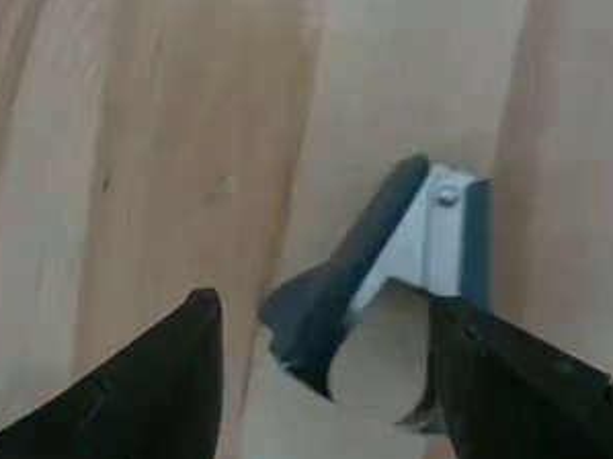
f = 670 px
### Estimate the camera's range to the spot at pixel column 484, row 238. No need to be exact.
around 0.16 m

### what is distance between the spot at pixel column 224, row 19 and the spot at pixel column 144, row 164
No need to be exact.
around 0.04 m

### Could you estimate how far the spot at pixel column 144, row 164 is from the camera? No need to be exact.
around 0.16 m

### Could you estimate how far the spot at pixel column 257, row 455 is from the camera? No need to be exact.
around 0.19 m

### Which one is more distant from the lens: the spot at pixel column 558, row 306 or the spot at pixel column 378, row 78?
the spot at pixel column 558, row 306

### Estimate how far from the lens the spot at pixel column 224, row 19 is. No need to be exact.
around 0.16 m

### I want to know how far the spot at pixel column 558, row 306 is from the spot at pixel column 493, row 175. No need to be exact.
around 0.04 m

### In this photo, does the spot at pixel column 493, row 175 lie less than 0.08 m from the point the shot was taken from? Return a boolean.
false

